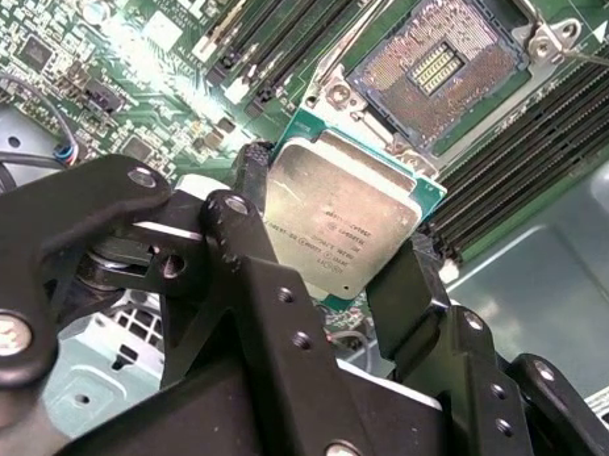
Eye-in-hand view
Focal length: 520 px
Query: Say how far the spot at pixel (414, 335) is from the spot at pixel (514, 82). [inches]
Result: Close to 5.7 in.
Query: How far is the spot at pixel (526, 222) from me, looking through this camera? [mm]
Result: Estimated at 260 mm.
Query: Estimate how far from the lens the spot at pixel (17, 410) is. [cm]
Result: The depth is 6.2 cm.
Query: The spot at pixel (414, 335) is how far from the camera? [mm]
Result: I'd say 132 mm.
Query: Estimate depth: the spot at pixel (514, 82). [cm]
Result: The camera is 22.6 cm from the spot at pixel (514, 82).
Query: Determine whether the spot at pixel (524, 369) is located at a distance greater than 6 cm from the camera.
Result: yes
